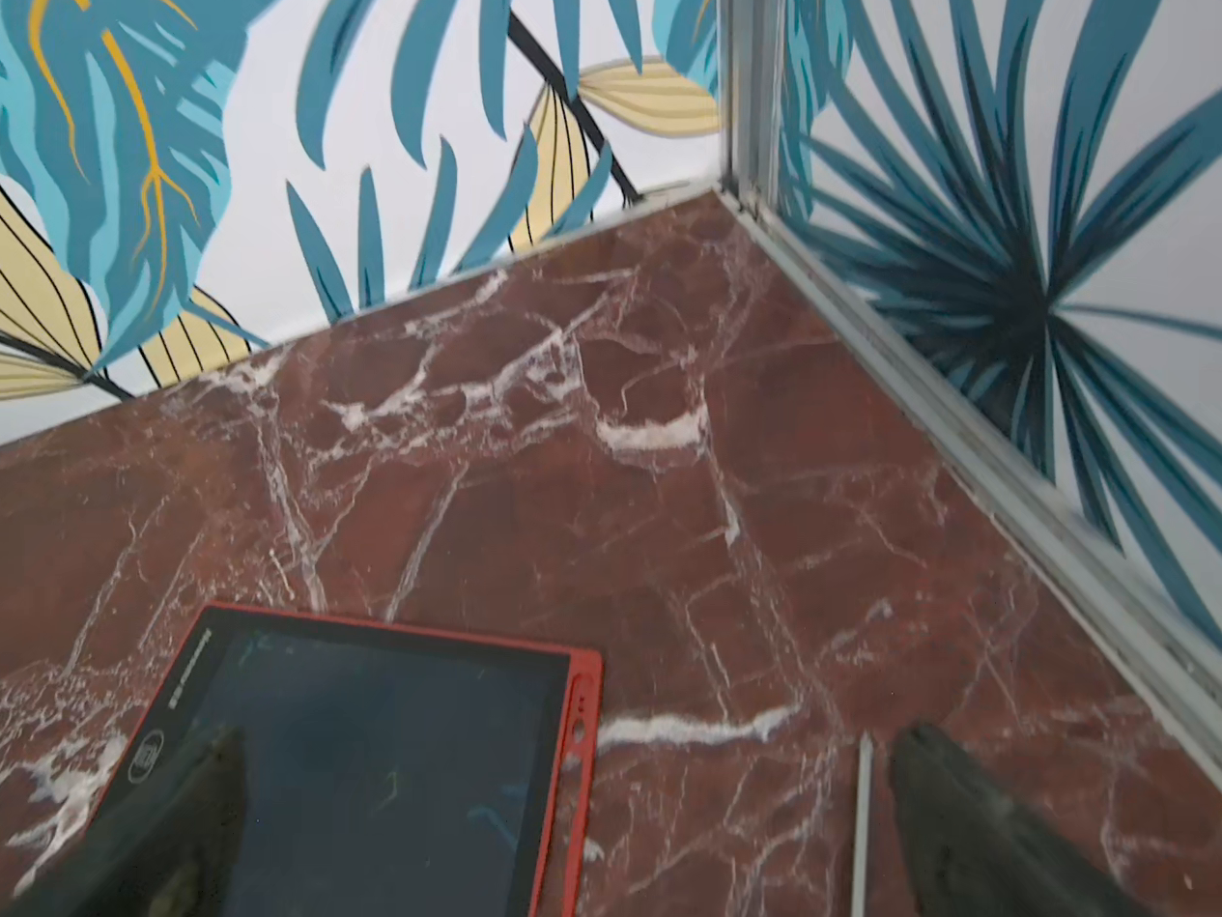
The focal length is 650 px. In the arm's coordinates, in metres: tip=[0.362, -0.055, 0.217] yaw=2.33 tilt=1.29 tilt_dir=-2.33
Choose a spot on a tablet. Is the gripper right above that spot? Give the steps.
Tablet: at (416, 737)
Going straight down, the gripper lands: below the image
Error right in the image ≈ -0.104 m
Error up in the image ≈ 0.078 m
Image right, in the arm's axes = (cos(yaw), sin(yaw)) = (cos(2.33), sin(2.33)) = (-0.688, 0.725)
Image up, in the arm's axes = (-sin(yaw), cos(yaw)) = (-0.725, -0.688)
Move = error right × image right + error up × image up = -0.104 × (-0.688, 0.725) + 0.078 × (-0.725, -0.688) = (0.015, -0.129) m
New position = tip + move = (0.362, -0.055) + (0.015, -0.129) = (0.377, -0.184) m
Distance to move = √(0.015² + (-0.129)²) = 0.130 m
Lined up (within 0.02 m)? 0.130 ≥ 0.02, so no
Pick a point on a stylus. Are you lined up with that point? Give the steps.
Stylus: at (861, 838)
Going straight down, the gripper lands: below the image
Error right in the image ≈ 0.075 m
Error up in the image ≈ 0.035 m
Image right, in the arm's axes = (cos(yaw), sin(yaw)) = (cos(2.33), sin(2.33)) = (-0.688, 0.725)
Image up, in the arm's axes = (-sin(yaw), cos(yaw)) = (-0.725, -0.688)
Move = error right × image right + error up × image up = 0.075 × (-0.688, 0.725) + 0.035 × (-0.725, -0.688) = (-0.077, 0.030) m
New position = tip + move = (0.362, -0.055) + (-0.077, 0.030) = (0.285, -0.025) m
Distance to move = √((-0.077)² + 0.030²) = 0.083 m
Lined up (within 0.02 m)? 0.083 ≥ 0.02, so no
